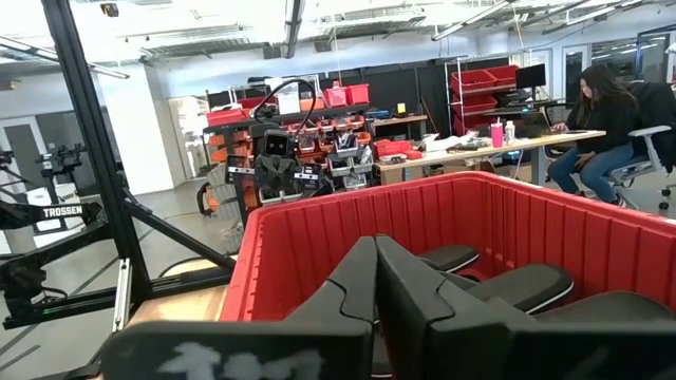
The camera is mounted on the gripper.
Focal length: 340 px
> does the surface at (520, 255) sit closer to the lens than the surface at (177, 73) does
yes
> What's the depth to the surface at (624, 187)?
The estimated depth of the surface at (624, 187) from the camera is 2.8 m.
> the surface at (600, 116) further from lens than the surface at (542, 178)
no
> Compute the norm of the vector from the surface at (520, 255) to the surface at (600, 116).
distance from the surface at (520, 255) to the surface at (600, 116) is roughly 2.7 m
